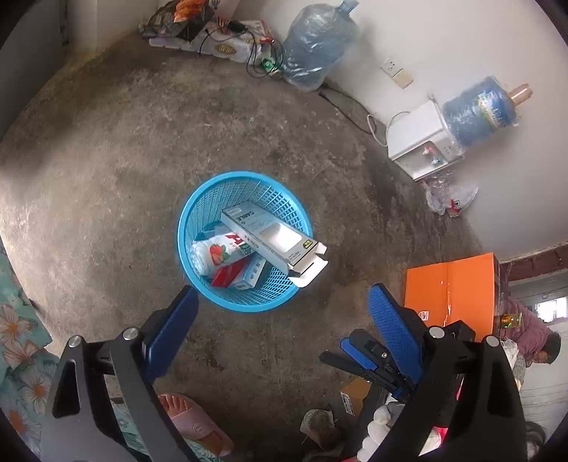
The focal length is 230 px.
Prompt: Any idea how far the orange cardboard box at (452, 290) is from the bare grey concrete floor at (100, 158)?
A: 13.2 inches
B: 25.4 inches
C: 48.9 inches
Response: C

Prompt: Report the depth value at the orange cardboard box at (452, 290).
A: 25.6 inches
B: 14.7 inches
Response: A

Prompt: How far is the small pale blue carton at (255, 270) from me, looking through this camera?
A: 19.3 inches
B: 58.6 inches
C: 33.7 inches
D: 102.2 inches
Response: A

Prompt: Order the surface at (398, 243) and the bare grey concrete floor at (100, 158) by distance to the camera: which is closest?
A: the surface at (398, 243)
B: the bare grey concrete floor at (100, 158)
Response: B

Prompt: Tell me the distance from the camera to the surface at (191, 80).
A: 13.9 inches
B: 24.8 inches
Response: B

